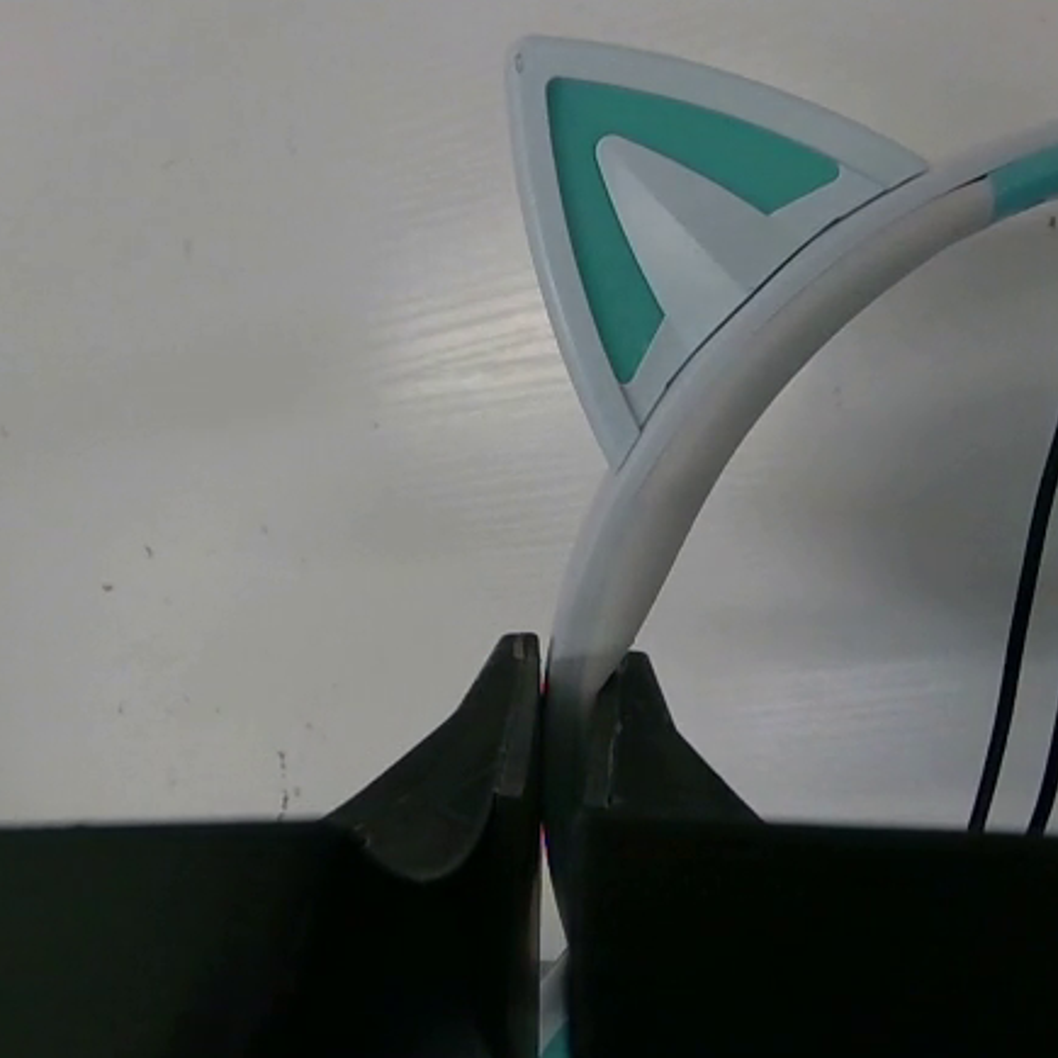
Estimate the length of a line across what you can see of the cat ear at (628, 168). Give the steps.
True size ~ 4.1 cm
Endpoints: (514, 49), (750, 294)
Apparent size = sqrt((750 - 514)**2 + (294 - 49)**2) = 340 px
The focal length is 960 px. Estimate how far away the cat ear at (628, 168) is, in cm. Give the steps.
Distance = focal length * true size / apparent size = 960 * 4.1 / 340 = 11.6 cm
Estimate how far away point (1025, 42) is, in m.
0.242
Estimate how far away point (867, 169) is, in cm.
11.7
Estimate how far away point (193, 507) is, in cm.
33.9
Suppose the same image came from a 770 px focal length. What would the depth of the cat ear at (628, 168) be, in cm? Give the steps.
Distance = focal length * true size / apparent size = 770 * 4.1 / 340 = 9.3 cm
